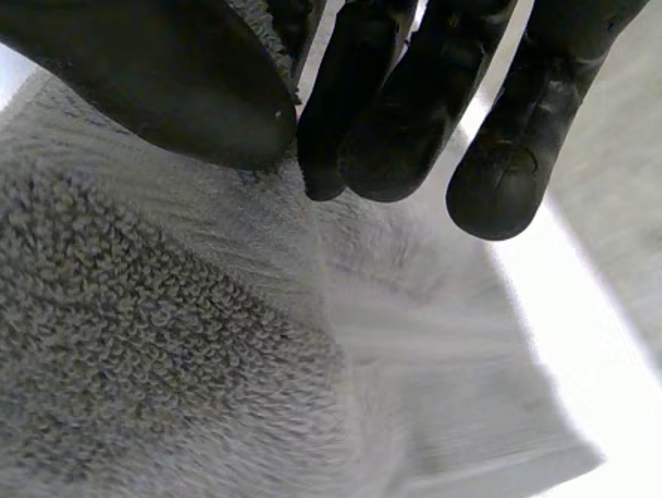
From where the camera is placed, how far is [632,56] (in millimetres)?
562

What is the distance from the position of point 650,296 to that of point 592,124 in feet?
0.57

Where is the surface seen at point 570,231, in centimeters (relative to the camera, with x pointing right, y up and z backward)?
(24.1, 1.8, -60.4)

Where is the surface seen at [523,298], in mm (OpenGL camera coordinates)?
(144, -37, -446)

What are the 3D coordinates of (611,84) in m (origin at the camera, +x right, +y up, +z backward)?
(0.271, 0.159, -0.574)

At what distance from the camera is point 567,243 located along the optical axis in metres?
0.58

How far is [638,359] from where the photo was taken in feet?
1.79

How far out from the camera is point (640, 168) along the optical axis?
1.849 feet

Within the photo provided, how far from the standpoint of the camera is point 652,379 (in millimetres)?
544

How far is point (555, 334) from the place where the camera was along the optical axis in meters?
0.45

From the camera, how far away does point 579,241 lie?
1.970ft

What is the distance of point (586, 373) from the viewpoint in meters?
0.45

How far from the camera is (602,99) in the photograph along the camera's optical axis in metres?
0.58
